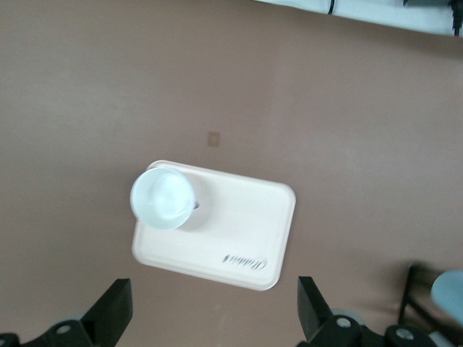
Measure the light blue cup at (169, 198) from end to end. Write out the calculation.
Physical size ≈ 12.1 cm
Endpoints: (130, 198), (194, 198)
Apparent size = 194 − 130 = 64 px
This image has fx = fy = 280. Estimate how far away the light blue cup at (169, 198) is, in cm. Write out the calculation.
Distance = focal length × physical size / apparent size = 280 × 12.1 / 64 = 52.9 cm
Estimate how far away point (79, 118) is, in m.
0.581
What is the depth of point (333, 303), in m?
0.567
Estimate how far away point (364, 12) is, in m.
0.530
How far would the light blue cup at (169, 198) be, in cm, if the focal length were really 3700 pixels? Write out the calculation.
Distance = focal length × physical size / apparent size = 3700 × 12.1 / 64 = 699.5 cm
